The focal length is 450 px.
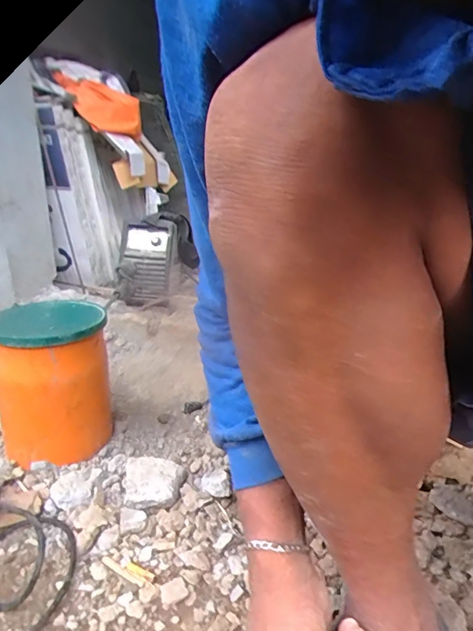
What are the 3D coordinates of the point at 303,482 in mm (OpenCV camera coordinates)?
(39, 97, 259)

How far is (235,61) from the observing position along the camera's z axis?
19.2cm

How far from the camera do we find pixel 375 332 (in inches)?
7.91

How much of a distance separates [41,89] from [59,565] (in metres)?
1.41

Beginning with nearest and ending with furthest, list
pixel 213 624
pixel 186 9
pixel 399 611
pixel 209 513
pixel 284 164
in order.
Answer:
pixel 284 164
pixel 186 9
pixel 399 611
pixel 213 624
pixel 209 513

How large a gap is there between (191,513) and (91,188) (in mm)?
1244

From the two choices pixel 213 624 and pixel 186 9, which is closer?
pixel 186 9

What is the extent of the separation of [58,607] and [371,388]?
17.40 inches

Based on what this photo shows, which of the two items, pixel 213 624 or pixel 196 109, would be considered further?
pixel 213 624

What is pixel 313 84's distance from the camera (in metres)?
0.16

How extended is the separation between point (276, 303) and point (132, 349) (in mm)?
952

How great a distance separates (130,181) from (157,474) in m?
1.05

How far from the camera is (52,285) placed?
1.43 m

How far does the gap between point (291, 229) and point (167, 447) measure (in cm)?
62.6

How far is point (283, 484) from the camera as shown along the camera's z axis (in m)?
0.35

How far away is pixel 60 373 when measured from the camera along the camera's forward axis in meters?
0.64

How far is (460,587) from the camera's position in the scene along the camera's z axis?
0.47m

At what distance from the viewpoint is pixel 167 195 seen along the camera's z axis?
165.2 centimetres

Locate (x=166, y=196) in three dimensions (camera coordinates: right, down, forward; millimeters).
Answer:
(-258, -441, 1646)

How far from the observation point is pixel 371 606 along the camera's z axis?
31.3cm

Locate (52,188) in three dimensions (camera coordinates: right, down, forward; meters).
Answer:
(-0.587, -0.406, 1.423)

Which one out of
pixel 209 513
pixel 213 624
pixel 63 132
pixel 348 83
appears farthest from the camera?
pixel 63 132

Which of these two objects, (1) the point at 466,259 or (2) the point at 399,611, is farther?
(2) the point at 399,611
